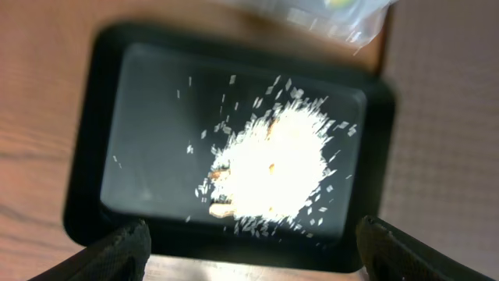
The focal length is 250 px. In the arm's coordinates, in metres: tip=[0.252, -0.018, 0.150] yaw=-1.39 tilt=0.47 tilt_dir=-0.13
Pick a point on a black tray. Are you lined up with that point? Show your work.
Black tray: at (137, 176)
Spot straight below the gripper: (225, 174)
Gap right in the picture ≈ -0.084 m
Gap up in the picture ≈ -0.001 m
Picture right, in the arm's axes = (cos(yaw), sin(yaw)) = (cos(-1.39), sin(-1.39)) = (0.180, -0.984)
Picture up, in the arm's axes = (-sin(yaw), cos(yaw)) = (0.984, 0.180)
Move = gap right * picture right + gap up * picture up = -0.084 * (0.180, -0.984) + (-0.001) * (0.984, 0.180) = (-0.016, 0.082) m
Goal = tip + move = (0.252, -0.018) + (-0.016, 0.082) = (0.236, 0.064) m
Distance to move = sqrt((-0.016)^2 + 0.082^2) = 0.084 m
Lined up (within 0.02 m)? 0.084 >= 0.02, so no
